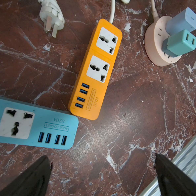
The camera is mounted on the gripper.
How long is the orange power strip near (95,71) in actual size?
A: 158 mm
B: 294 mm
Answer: A
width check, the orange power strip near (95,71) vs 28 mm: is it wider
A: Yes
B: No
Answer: A
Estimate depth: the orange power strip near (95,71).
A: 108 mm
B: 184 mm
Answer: B
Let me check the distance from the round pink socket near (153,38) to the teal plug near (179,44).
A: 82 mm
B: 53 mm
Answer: B
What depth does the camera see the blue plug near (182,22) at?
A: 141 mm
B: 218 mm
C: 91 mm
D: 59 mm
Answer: B
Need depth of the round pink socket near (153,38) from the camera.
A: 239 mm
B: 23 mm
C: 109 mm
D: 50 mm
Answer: A
